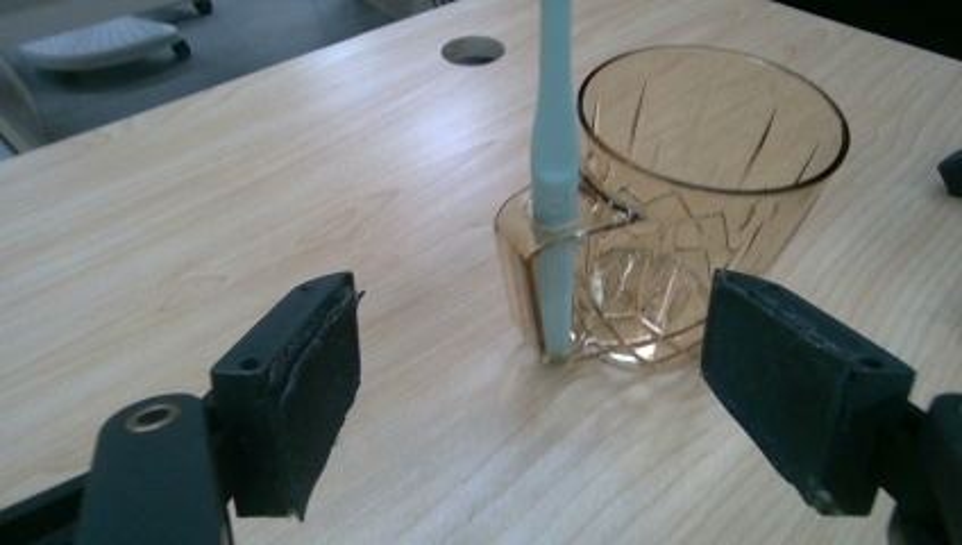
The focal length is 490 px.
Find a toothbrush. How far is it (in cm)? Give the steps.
Pixel: (557, 155)
Opposite edges: (534, 180), (577, 180)
Apparent size = 577 − 534 = 43 px
Real size ≈ 1.1 cm
Depth = focal length × real size ÷ apparent size = 490 × 1.1 ÷ 43 = 12.5 cm
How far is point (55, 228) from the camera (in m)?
0.270
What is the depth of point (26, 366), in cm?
21.4
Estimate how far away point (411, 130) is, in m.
0.317
